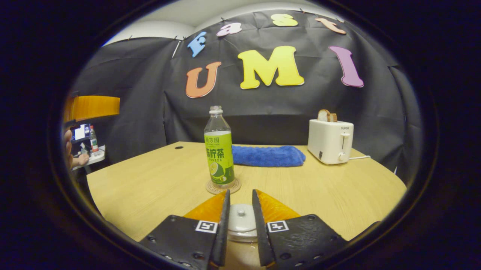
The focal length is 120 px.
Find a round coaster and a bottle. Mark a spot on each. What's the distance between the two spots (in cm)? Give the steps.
Round coaster: pixel (212, 189), depth ≈ 25.6 cm
Bottle: pixel (218, 136), depth ≈ 23.7 cm
Gap in the image plane ≈ 14.5 cm
Depth gap = 25.6 - 23.7 = 1.9 cm
Straight-line distance = √(gap in the image plane² + depth gap²) = √(14.5² + 1.9²) = 14.6 cm
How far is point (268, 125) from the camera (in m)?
0.606
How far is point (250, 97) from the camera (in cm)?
62.1
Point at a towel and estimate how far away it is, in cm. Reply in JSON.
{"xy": [284, 156], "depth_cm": 42.5}
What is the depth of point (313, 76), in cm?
45.6
